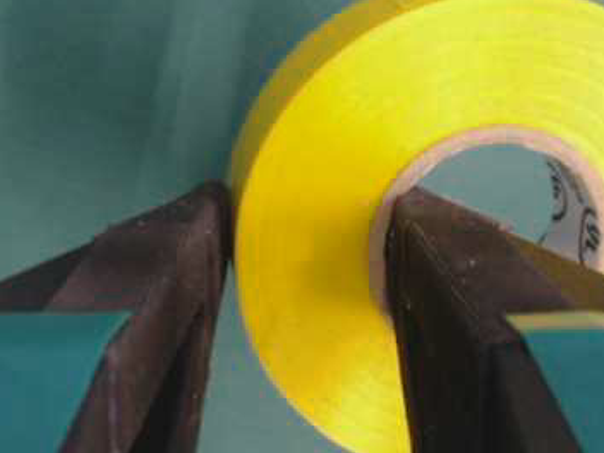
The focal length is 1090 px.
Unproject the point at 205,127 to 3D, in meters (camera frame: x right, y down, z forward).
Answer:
(-0.019, -0.019, 0.211)

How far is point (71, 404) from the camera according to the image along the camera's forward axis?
85 mm

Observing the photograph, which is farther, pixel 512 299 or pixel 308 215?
pixel 308 215

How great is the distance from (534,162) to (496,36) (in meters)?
0.097

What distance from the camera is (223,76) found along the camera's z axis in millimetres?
210

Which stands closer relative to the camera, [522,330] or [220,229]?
[522,330]

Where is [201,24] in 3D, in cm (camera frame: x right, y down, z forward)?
(-1.9, -3.8, 20.6)

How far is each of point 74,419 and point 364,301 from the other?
0.073 m

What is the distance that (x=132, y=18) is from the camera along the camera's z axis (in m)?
0.201

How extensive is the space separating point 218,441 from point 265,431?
10 millimetres

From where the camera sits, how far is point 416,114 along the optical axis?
0.463ft

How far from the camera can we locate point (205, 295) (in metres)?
0.139

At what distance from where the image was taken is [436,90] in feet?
0.460

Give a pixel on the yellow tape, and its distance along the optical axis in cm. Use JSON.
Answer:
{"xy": [493, 181], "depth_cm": 23.1}

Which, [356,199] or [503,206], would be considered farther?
[503,206]

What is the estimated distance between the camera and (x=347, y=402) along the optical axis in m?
0.156

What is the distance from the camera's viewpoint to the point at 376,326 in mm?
152

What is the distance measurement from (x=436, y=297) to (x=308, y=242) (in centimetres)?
3.3
